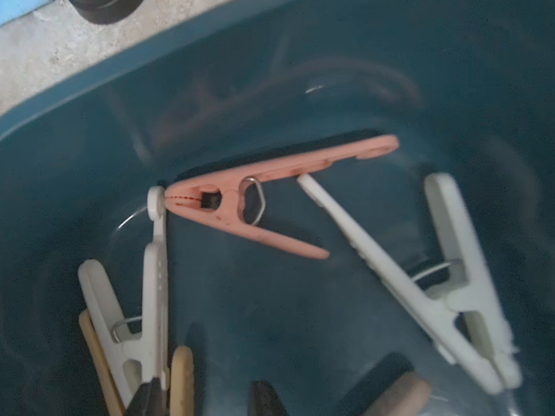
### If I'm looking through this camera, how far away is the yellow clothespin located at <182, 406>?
11.6 centimetres

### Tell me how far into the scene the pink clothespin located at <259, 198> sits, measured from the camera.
12.6 centimetres

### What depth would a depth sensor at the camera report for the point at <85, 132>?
8.5 centimetres

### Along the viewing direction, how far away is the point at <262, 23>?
7.3 centimetres

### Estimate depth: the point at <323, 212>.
12.6 centimetres

